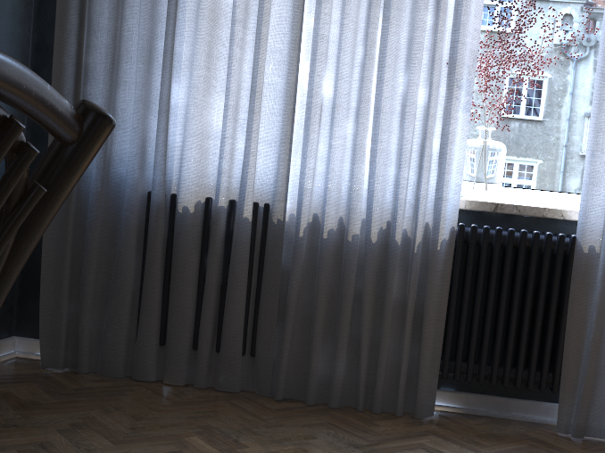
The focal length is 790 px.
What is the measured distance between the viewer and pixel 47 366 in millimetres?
3195

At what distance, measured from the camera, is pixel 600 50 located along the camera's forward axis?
2.81m

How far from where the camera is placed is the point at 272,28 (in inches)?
120

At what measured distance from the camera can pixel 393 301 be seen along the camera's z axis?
9.53ft

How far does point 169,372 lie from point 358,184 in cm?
104

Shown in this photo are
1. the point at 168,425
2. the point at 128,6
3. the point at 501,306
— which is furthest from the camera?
the point at 128,6

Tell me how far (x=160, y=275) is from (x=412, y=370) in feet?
3.41

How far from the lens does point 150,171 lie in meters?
3.14

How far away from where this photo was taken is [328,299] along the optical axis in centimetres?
298

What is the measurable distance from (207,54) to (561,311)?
1643 millimetres

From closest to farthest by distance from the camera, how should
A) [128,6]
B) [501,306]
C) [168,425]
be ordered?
1. [168,425]
2. [501,306]
3. [128,6]

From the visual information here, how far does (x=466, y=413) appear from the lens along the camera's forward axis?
3042 millimetres

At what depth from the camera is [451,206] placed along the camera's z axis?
290cm

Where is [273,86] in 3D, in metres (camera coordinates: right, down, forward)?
(-0.11, -0.53, 3.05)

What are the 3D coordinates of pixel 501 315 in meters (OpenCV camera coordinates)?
(0.74, 0.33, 2.89)

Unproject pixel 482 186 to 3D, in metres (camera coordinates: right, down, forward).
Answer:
(0.69, -0.15, 3.02)

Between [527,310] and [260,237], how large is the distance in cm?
105

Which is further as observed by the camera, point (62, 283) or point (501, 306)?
point (62, 283)

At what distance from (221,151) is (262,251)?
0.41 m

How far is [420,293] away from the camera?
2944 millimetres

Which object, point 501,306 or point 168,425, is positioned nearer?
point 168,425

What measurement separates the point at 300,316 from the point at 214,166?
66 cm

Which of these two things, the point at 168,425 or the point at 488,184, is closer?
the point at 168,425
